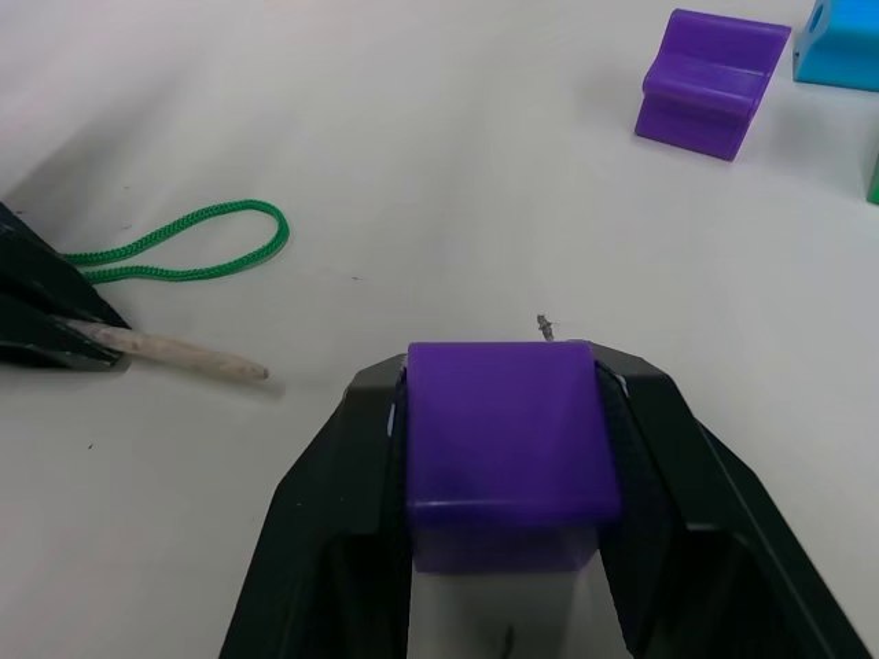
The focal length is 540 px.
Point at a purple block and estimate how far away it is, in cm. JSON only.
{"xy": [511, 477], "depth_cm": 7.1}
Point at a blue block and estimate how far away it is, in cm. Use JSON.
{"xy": [838, 44], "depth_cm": 18.1}
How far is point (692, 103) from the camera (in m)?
0.162
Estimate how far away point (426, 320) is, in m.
0.129
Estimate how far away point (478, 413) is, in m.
0.077
